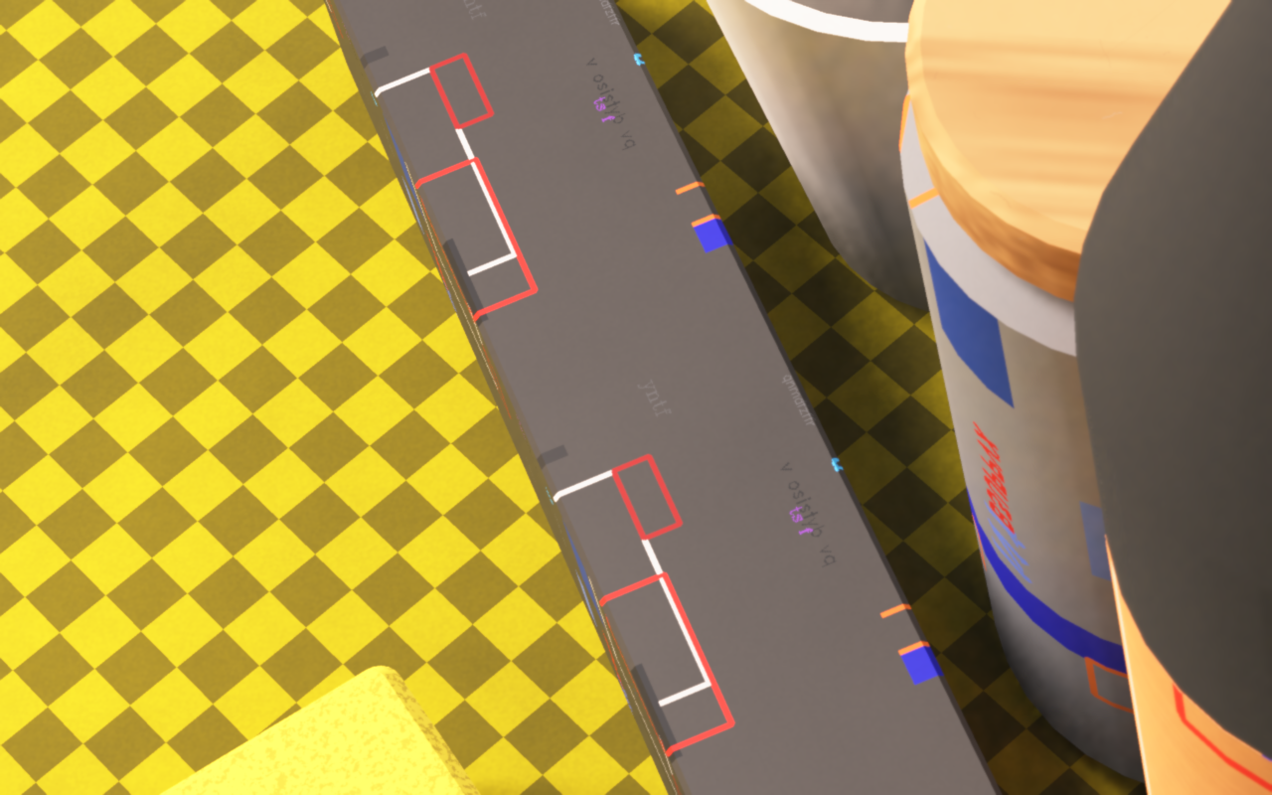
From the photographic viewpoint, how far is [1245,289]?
0.442 meters

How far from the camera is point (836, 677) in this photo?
2.028 ft

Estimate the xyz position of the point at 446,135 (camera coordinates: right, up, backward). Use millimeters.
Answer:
(-27, 37, -676)

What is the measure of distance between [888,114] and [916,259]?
0.151 feet

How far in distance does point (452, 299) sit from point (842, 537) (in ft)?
0.337

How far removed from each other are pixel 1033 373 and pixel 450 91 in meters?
0.138

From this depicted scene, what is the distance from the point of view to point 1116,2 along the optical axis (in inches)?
22.22

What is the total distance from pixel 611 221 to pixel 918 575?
6.8cm

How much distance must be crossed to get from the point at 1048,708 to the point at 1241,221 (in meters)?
0.222

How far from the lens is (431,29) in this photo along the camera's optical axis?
687mm

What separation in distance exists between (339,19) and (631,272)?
0.072 metres

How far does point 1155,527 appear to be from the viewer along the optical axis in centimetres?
46.6

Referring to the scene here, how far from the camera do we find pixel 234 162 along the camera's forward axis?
742mm

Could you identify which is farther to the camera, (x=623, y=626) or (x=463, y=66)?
(x=463, y=66)

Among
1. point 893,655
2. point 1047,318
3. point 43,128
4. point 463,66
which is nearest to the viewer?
point 1047,318

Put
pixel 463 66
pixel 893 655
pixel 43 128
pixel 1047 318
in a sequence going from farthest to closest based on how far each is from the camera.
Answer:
pixel 43 128 → pixel 463 66 → pixel 893 655 → pixel 1047 318

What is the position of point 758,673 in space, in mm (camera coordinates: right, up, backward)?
(16, -36, -620)

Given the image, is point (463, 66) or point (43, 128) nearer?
point (463, 66)

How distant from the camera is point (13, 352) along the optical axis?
729mm

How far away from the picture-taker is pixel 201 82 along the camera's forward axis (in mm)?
752

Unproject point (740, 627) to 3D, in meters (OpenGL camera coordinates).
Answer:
(0.014, -0.030, -0.625)

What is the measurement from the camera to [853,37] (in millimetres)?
629
